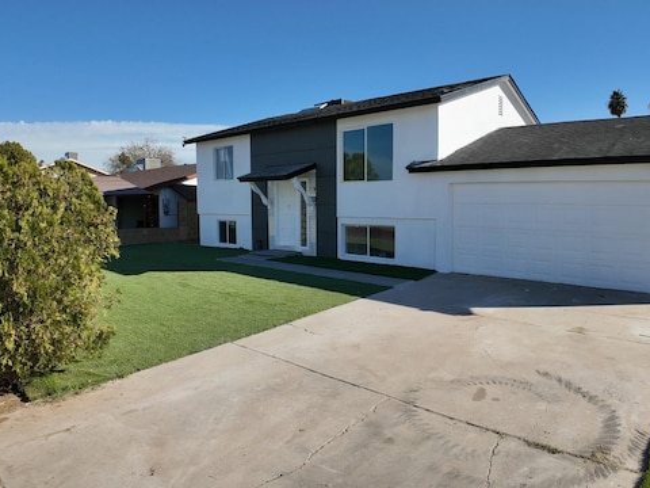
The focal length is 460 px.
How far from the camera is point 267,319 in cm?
776

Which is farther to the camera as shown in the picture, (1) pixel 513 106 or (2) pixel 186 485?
(1) pixel 513 106

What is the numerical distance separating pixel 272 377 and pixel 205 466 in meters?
1.79

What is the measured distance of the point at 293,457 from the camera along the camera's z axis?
3634mm

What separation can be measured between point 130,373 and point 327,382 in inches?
92.7

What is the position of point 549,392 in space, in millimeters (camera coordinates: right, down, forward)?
(2334, 1543, 4703)

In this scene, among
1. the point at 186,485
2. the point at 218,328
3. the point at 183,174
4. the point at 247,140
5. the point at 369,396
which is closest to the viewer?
the point at 186,485

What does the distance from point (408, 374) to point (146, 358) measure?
3.31m

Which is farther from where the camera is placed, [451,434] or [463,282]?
[463,282]

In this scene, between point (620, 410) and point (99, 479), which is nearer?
point (99, 479)

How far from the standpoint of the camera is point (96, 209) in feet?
16.9

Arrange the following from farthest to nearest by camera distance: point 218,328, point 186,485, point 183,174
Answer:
point 183,174 > point 218,328 > point 186,485

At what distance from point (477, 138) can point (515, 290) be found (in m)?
5.99

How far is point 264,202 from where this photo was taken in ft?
55.1

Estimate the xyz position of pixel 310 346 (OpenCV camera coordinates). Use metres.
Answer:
(-0.20, 1.43, 6.39)

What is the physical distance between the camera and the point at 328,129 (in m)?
14.5

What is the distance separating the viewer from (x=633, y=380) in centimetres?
494

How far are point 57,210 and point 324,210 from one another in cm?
1057

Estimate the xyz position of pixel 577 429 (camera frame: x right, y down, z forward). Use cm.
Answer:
(220, 161, 392)

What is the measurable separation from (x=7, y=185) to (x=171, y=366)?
2669mm

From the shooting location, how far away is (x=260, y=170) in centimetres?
1670

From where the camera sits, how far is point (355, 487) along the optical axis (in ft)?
10.5

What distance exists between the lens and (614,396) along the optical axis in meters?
4.56
